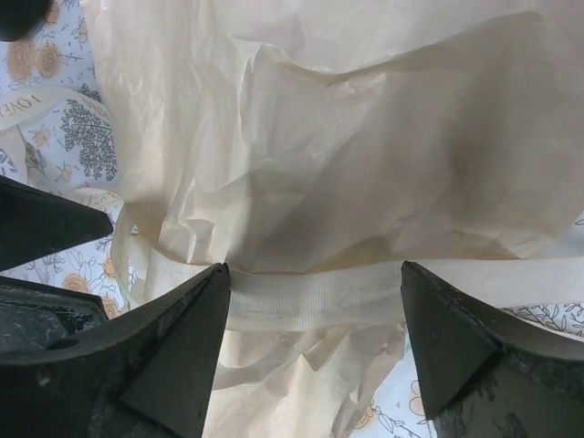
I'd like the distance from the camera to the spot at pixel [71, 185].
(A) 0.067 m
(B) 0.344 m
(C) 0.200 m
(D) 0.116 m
(B)
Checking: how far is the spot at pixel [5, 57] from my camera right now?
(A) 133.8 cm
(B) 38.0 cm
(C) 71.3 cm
(B)
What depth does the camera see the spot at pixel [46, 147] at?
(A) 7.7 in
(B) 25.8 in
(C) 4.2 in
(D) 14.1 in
(D)
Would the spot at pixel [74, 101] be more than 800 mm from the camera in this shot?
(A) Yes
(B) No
(B)
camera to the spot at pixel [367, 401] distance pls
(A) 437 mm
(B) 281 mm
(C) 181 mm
(C)
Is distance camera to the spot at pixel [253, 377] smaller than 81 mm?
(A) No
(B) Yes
(A)
